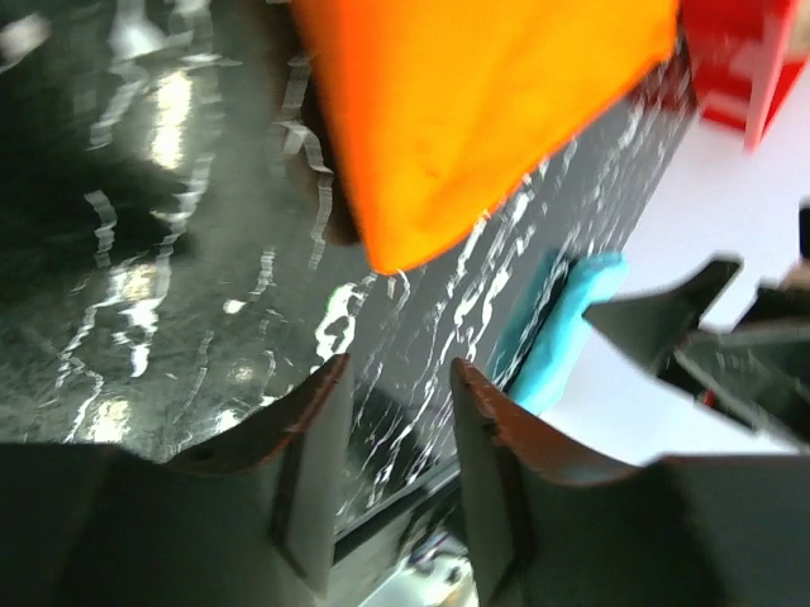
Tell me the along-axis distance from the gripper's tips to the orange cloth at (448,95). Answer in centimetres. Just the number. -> 6.7
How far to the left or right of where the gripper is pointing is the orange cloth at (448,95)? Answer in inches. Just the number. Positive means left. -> -0.6
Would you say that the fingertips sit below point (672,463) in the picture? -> no
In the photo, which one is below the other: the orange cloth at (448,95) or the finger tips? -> the finger tips
